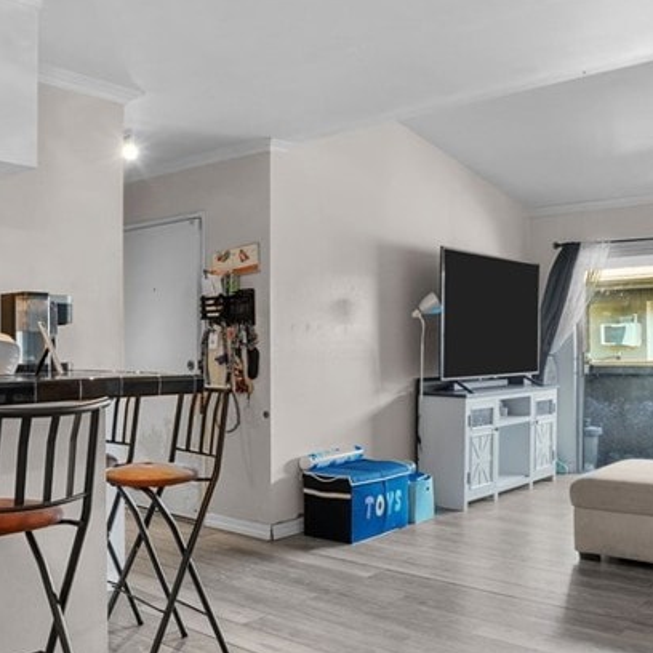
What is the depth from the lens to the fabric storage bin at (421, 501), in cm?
524.6
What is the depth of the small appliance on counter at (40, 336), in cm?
281.6
